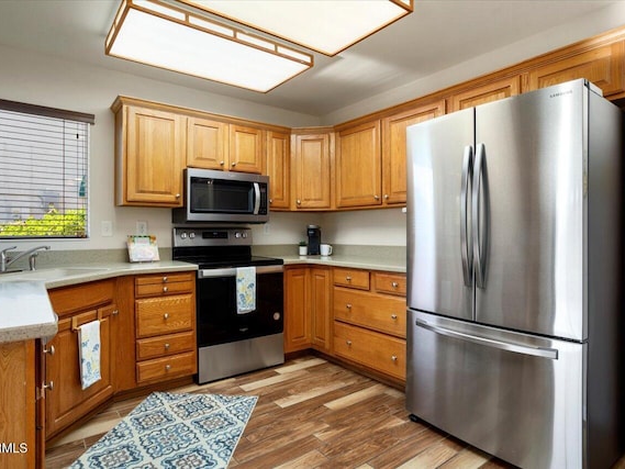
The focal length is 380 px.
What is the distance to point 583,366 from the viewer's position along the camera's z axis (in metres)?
1.65

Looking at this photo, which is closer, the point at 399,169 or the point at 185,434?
the point at 185,434

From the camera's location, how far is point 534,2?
2.24 meters

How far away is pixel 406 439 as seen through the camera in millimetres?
2113

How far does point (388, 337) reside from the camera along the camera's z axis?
273 centimetres

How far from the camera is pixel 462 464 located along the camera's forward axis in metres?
1.91

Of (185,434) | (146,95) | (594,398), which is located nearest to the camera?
(594,398)

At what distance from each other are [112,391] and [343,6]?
2612 millimetres

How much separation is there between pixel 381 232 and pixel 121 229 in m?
2.29

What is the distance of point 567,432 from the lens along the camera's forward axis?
1669 mm

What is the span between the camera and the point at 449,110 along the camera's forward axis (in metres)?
2.72

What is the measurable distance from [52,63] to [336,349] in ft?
10.3

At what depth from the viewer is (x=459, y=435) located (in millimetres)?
2043

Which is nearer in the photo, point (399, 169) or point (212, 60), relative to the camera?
point (212, 60)

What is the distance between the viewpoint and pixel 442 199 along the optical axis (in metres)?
2.13

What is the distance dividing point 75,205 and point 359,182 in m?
2.33

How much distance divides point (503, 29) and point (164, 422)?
3278mm

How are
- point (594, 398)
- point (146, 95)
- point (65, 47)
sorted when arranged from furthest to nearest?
point (146, 95)
point (65, 47)
point (594, 398)

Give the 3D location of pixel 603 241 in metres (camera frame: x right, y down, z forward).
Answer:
(1.34, 0.03, 1.78)

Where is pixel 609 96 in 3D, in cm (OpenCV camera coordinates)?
(152, -71, 200)

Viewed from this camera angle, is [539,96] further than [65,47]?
No

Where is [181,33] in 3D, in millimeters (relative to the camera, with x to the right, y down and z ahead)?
(-656, -1007, 1877)

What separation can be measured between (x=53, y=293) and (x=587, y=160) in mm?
2619
